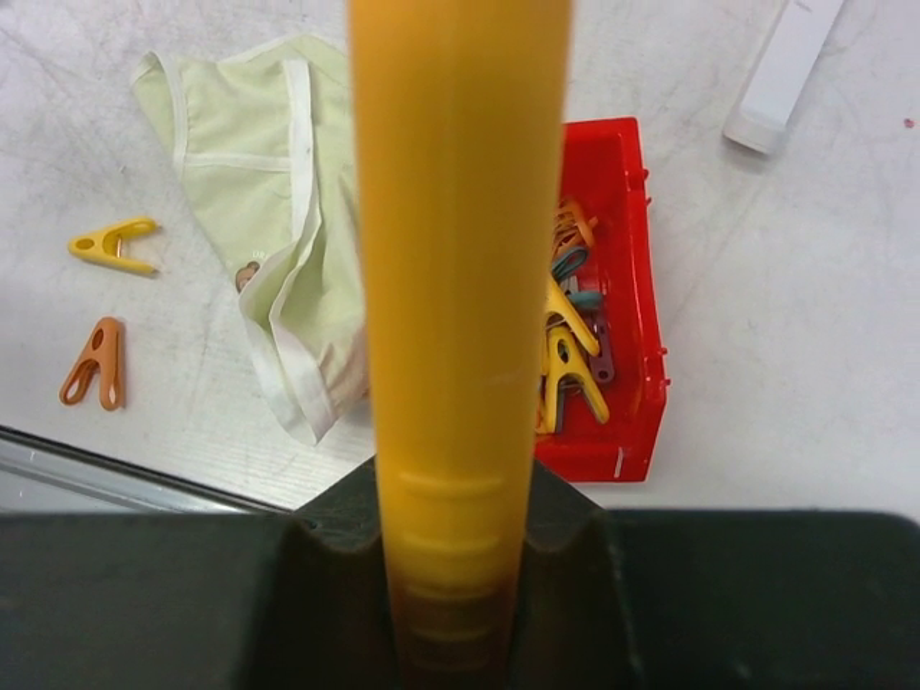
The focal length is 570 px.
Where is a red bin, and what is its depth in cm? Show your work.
Location: (633, 187)
Edge pixels: (596, 481), (630, 116)
Size in the image = √((630 - 596)² + (481 - 116)²) = 367 px
Actual size ≈ 18.3 cm
Distance = focal length · actual size / size in the image = 570 · 18.3 / 367 = 28.4 cm
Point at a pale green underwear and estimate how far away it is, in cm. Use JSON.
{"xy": [273, 230], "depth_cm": 36.0}
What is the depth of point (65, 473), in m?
0.353
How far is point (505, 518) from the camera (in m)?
0.062
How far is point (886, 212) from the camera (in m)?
0.335
